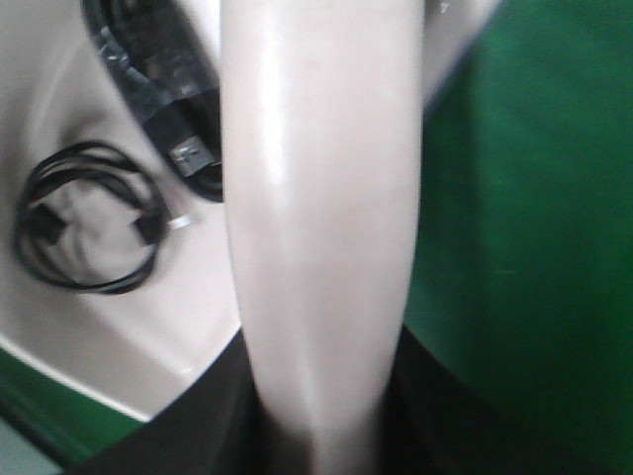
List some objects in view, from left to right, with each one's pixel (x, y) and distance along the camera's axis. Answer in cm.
coiled black cable: [37, 231]; 21.8 cm
black electronic device: [150, 50]; 20.7 cm

